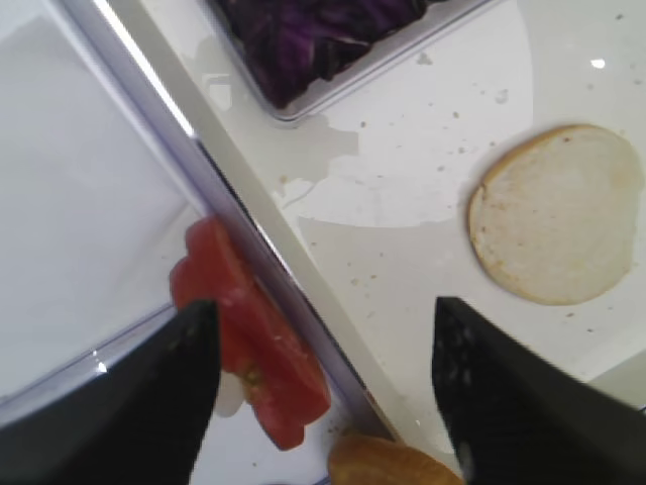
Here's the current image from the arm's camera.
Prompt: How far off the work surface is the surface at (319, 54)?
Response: 3.4 cm

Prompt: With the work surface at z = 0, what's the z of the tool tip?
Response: 11.5 cm

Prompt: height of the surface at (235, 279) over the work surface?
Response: 6.0 cm

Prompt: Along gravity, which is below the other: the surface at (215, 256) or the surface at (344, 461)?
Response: the surface at (344, 461)

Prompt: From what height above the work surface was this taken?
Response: 22.1 cm

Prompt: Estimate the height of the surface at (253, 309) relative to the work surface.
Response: 6.4 cm

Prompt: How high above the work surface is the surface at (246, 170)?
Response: 0.0 cm

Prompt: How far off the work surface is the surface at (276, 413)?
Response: 5.8 cm

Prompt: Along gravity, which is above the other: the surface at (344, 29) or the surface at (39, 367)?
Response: the surface at (344, 29)

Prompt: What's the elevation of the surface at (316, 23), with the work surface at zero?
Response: 2.6 cm

